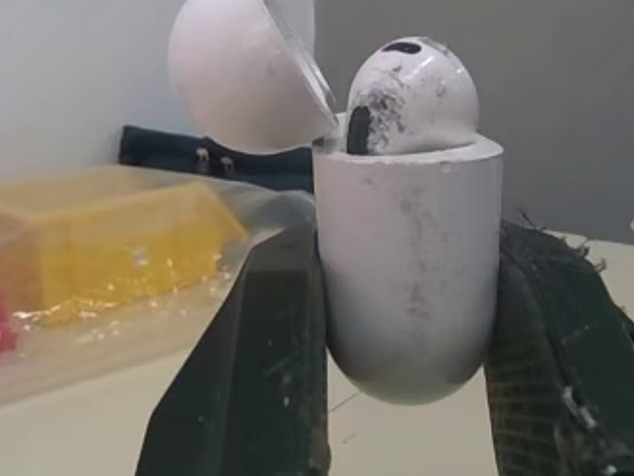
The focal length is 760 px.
Operator: Guess how far the lid near 243,64 is from the lens.
A: 203 millimeters
B: 77 millimeters
C: 125 millimeters
D: 328 millimeters
Robot: B
Operator: Guess how far the earbud case near 409,268 is from the lens.
A: 77 millimeters
B: 145 millimeters
C: 273 millimeters
Robot: A
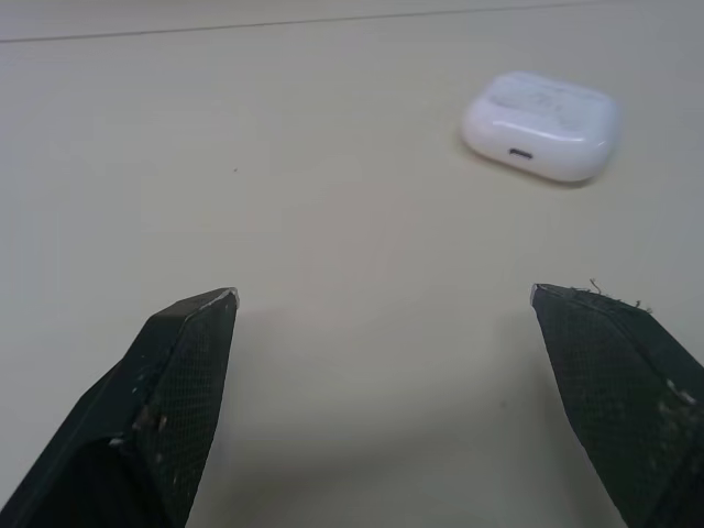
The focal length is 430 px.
Operator: Guess how far pixel 228,300 is from the lens.
A: 22 millimeters
B: 190 millimeters
C: 93 millimeters
D: 45 millimeters
Robot: C
Operator: Guess how far pixel 213,312 is from the lens.
A: 174 millimeters
B: 85 millimeters
Robot: B
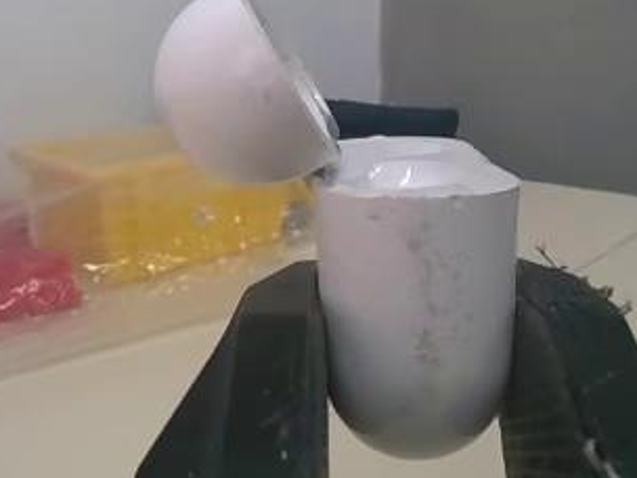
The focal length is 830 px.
Operator: Guess how far pixel 413,13 is from the lens.
A: 906 millimeters
B: 2809 millimeters
C: 1595 millimeters
D: 514 millimeters
Robot: A
Operator: Guess how far the white earbud case near 413,292 is from the lens.
A: 36 millimeters
B: 77 millimeters
C: 161 millimeters
Robot: B
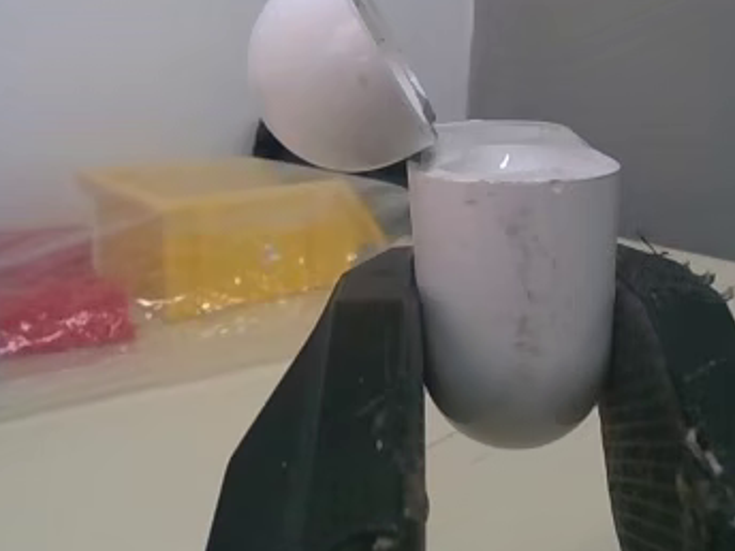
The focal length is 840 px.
Operator: Guess how far the white earbud case near 511,276 is from the lens.
A: 45 millimeters
B: 76 millimeters
Robot: B
Operator: Guess how far pixel 458,50 is from the lens.
A: 539 millimeters
B: 919 millimeters
Robot: B
